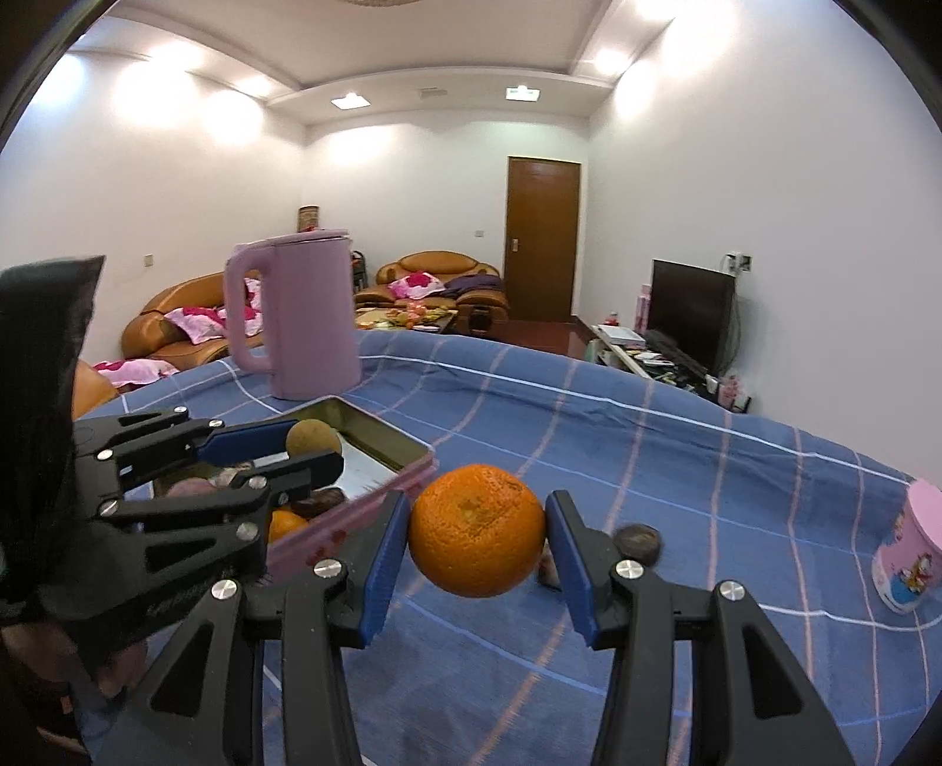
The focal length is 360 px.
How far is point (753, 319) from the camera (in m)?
1.160
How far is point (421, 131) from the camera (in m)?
3.431
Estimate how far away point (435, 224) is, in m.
3.920
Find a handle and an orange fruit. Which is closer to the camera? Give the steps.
Handle: pixel (246, 256), depth ≈ 32.9 cm
Orange fruit: pixel (478, 522), depth ≈ 10.4 cm
Compare the depths: 10.4 < 32.9
Answer: orange fruit
